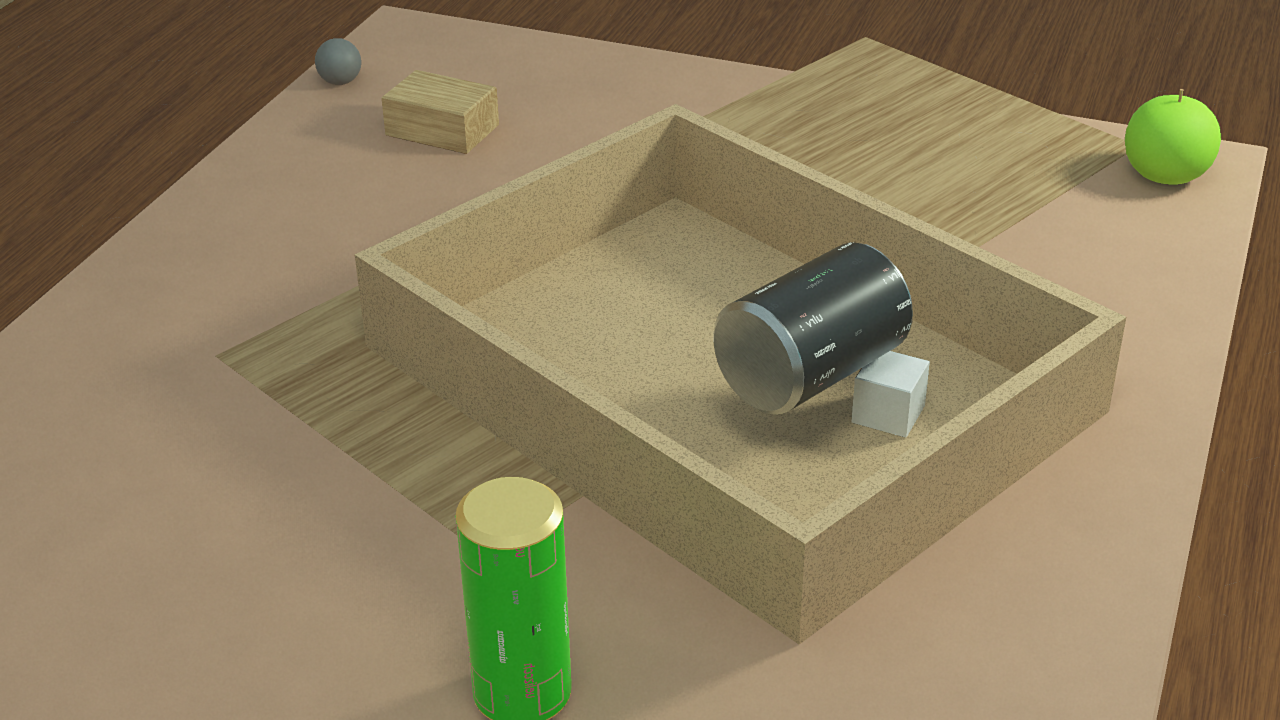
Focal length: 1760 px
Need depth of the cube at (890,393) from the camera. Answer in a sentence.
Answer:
Relative to the camera, the cube at (890,393) sits at a depth of 110 cm.
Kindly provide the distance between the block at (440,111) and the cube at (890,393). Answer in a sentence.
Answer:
A string stretched from the block at (440,111) to the cube at (890,393) would measure 49 cm.
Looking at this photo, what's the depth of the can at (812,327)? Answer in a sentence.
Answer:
The scene depth at the can at (812,327) is 104 cm.
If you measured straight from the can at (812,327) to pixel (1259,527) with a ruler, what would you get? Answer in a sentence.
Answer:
Measured in 3D, the distance from the can at (812,327) to pixel (1259,527) is 128 cm.
